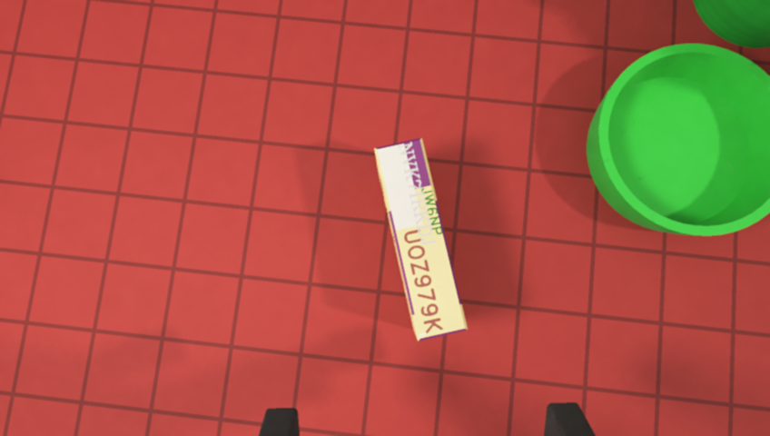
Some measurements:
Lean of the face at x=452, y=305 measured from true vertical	90°
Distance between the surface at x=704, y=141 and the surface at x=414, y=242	124 mm
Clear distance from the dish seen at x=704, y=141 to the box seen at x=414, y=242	62 mm
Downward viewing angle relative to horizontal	83°
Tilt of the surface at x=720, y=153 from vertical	90°
